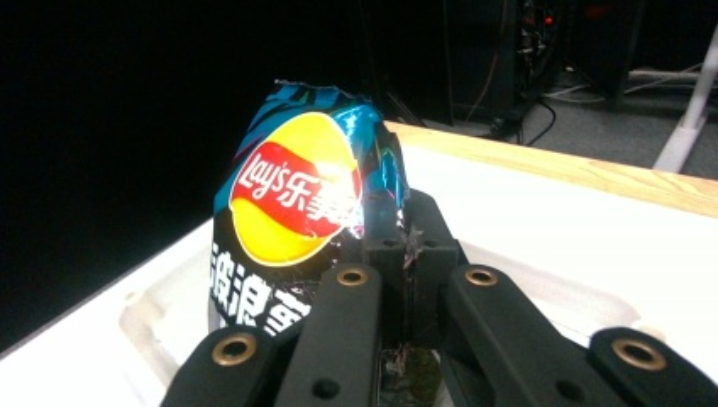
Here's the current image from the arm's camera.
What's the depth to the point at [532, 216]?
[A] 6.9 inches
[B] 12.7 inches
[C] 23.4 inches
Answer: B
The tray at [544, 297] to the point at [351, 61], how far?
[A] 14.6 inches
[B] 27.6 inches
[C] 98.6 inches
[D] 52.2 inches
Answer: D
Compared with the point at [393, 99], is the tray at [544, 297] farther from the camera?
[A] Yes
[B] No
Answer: B
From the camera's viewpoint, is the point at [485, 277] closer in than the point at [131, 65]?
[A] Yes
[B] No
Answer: A
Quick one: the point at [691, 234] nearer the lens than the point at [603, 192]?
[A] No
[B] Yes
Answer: B
